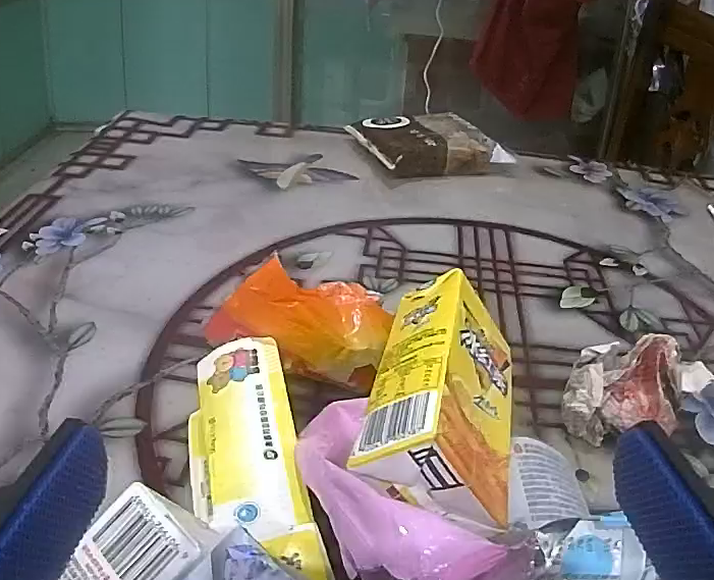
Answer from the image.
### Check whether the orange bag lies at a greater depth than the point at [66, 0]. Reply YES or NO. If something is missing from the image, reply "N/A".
NO

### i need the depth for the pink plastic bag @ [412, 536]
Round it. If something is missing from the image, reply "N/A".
19 centimetres, roughly.

